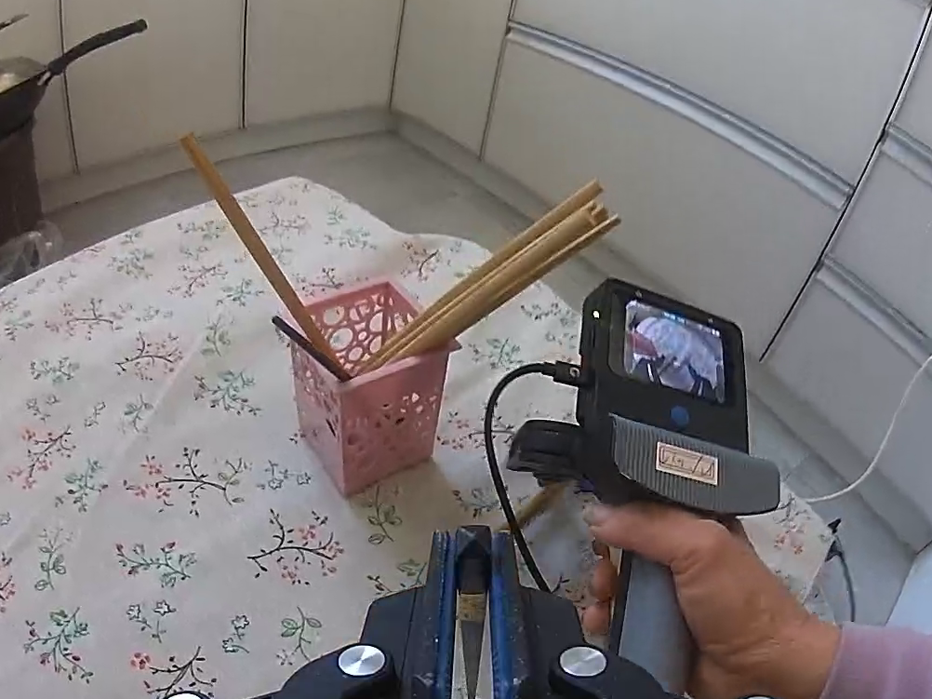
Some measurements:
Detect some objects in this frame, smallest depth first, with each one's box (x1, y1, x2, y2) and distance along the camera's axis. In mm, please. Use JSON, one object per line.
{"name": "wooden chopstick", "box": [180, 133, 347, 372], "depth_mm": 245}
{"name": "wooden chopstick", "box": [378, 204, 607, 365], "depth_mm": 245}
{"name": "wooden chopstick", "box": [404, 216, 620, 356], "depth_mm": 271}
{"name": "pink plastic basket", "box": [290, 281, 459, 496], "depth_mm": 319}

